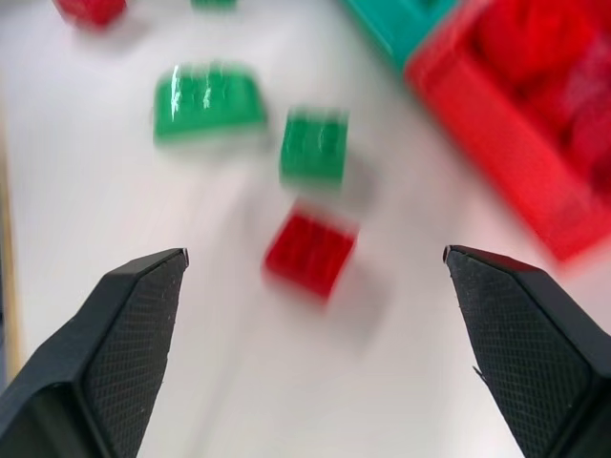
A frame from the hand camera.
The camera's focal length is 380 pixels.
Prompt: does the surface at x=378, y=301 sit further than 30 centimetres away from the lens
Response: No.

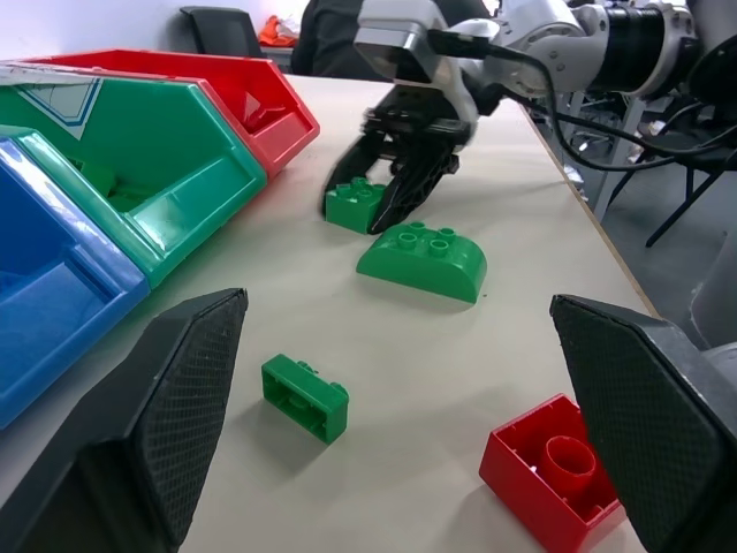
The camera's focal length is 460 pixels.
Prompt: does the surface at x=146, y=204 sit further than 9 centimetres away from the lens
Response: Yes.

